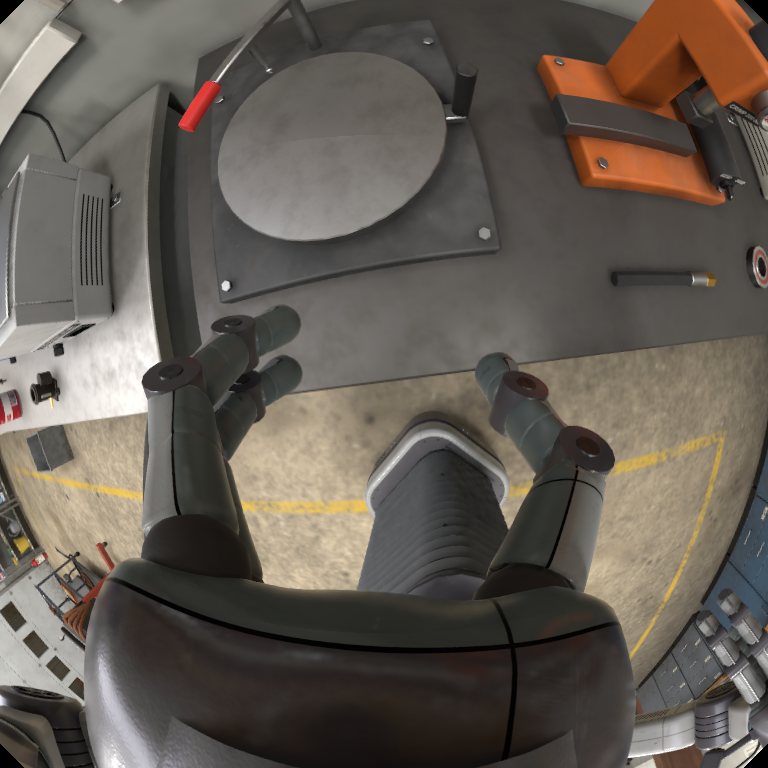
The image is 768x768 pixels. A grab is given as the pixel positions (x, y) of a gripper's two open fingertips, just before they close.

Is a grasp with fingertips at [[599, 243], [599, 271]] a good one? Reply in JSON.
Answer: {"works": false, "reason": "misses"}

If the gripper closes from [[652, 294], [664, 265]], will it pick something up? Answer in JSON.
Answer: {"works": true}

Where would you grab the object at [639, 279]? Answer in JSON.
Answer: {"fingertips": [[664, 264], [668, 293]]}

